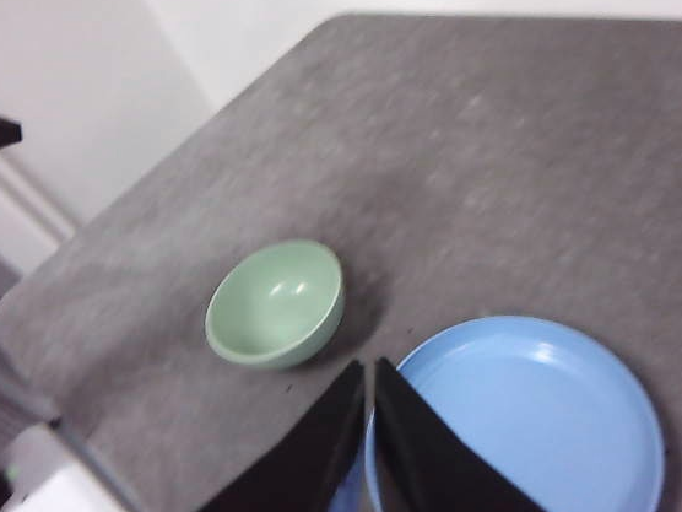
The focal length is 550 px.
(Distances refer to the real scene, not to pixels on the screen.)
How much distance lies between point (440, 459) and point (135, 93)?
138.4cm

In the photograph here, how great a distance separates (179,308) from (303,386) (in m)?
0.21

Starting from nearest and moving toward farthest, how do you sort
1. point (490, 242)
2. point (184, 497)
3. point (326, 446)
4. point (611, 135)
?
1. point (326, 446)
2. point (184, 497)
3. point (490, 242)
4. point (611, 135)

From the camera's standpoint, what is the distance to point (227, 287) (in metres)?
0.58

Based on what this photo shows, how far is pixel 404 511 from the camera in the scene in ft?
0.28

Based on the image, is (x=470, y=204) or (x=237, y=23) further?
(x=237, y=23)

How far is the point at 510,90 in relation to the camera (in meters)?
0.69

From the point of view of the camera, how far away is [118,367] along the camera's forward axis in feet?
2.00

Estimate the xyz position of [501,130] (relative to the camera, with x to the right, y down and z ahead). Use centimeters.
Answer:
(18.8, -14.7, 64.1)

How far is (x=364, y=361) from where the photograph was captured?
1.645 feet

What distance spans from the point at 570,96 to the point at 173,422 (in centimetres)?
55.8

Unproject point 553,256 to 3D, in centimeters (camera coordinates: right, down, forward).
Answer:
(19.5, 0.0, 50.0)

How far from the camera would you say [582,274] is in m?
0.48

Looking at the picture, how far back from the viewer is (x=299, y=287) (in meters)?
0.58

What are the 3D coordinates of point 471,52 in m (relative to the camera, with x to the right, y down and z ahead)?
(0.186, -0.291, 0.778)

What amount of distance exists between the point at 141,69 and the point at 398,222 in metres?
0.96

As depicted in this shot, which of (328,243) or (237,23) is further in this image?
(237,23)

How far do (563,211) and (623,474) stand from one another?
252mm

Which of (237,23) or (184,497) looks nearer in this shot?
(184,497)

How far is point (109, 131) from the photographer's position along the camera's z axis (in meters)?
1.28

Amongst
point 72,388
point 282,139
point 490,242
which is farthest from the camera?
point 282,139

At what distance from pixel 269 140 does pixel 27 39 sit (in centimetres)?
65.7

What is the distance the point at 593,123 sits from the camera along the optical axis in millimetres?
593
